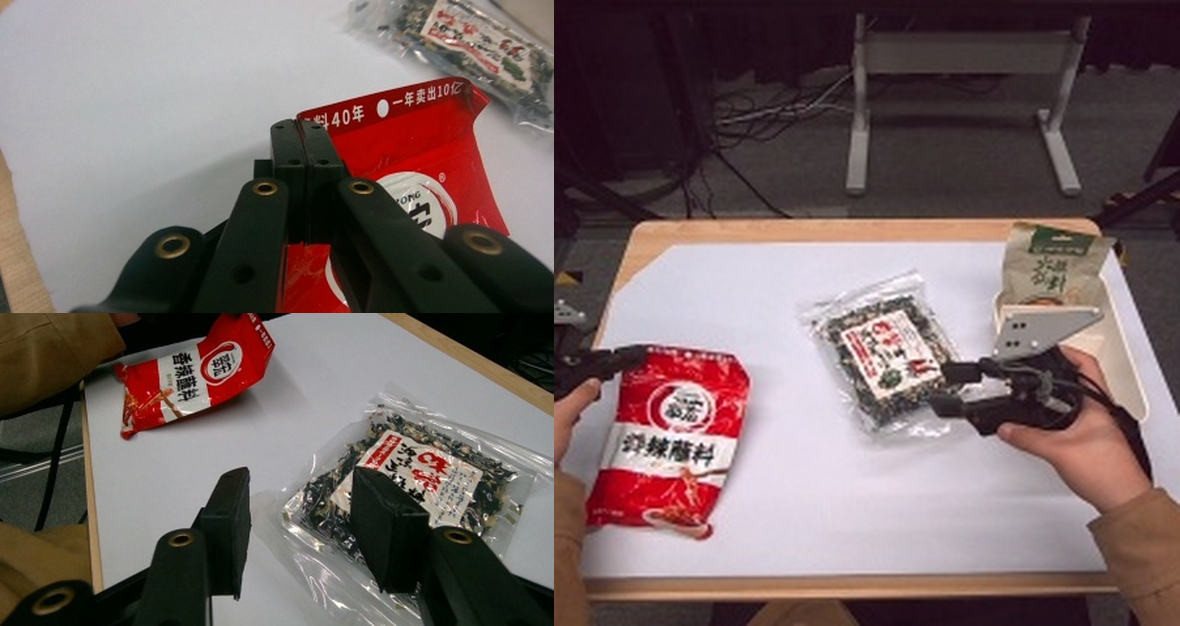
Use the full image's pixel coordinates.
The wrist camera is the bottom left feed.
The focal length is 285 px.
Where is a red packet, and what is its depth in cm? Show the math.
Location: (197, 371)
Edges: (125, 404), (269, 336)
Size in pixels = sqrt((269 - 125)^2 + (404 - 336)^2) = 159 px
Actual size: about 20.0 cm
Depth = focal length * actual size / size in pixels = 285 * 20.0 / 159 = 35.8 cm
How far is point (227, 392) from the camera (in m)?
0.344
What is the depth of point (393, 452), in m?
0.287
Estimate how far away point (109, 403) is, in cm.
38.2
